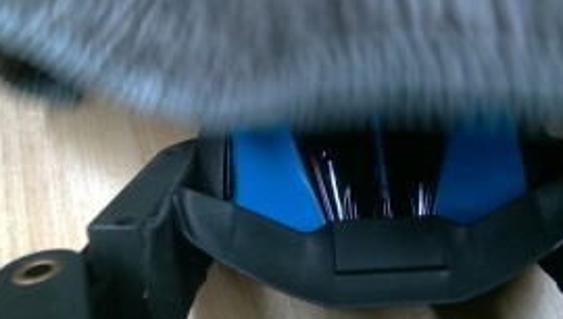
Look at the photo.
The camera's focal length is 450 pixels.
1. How far back from the lens is the spot at pixel (138,272)? Answer in centimetres. Roughly is fine. Format: JSON
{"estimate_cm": 7}
2. Does the spot at pixel (499,140) sit beyond the 4 cm mark from the camera? Format: JSON
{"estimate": true}
3. How far is the spot at pixel (203,272) to the spot at pixel (138,272)? Answer in centimetres. Roughly is fine. Format: JSON
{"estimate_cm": 3}
4. So how far away from us is the spot at pixel (165,192) in this picture? Answer in centimetres. Roughly is fine. Format: JSON
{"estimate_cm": 7}
5. What's the camera's distance to the spot at pixel (505,228)? Answer in centimetres. Roughly is fine. Format: JSON
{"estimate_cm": 7}
